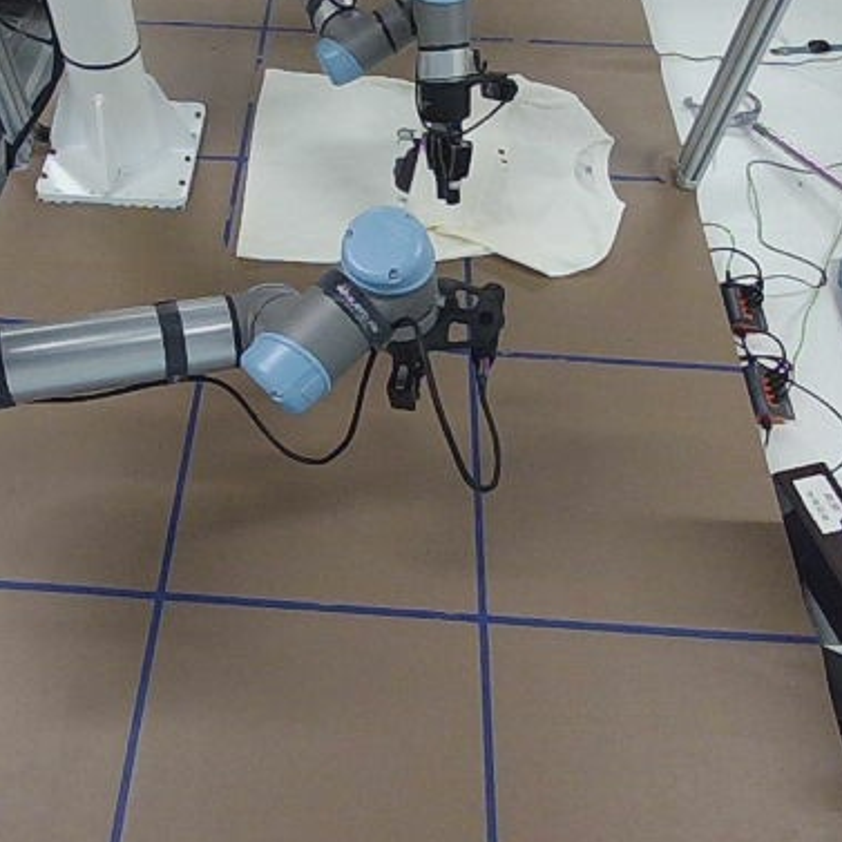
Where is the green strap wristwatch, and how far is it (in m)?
(814, 45), 1.870 m
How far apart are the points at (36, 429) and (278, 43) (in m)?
0.97
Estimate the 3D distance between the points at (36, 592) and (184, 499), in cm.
21.4
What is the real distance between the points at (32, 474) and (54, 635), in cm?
22.8
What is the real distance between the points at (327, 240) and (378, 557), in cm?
55.6
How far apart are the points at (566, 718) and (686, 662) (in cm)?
16.7
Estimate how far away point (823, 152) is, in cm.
165.6
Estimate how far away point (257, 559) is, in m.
1.05
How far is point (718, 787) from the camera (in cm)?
90.4
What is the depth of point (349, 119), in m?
1.55
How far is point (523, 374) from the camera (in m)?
1.22
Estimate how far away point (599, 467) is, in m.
1.13
